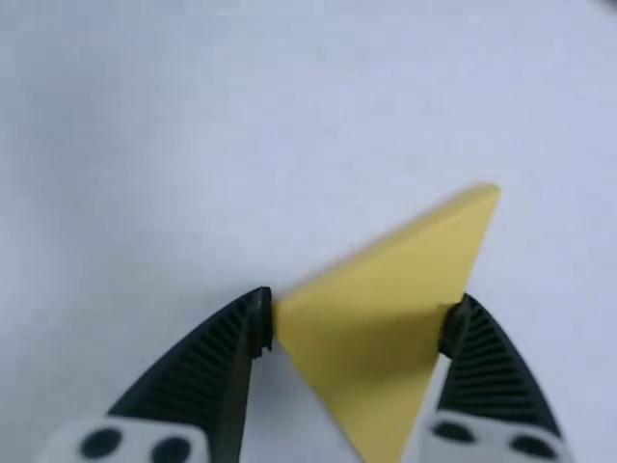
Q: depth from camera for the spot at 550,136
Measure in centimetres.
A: The camera is 11 cm from the spot at 550,136.
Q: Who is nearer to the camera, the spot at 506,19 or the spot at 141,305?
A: The spot at 506,19 is nearer.
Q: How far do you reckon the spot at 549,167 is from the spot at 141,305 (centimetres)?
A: roughly 12 cm
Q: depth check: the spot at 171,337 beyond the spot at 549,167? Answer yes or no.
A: Yes.
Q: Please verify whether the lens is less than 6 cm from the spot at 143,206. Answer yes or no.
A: No.
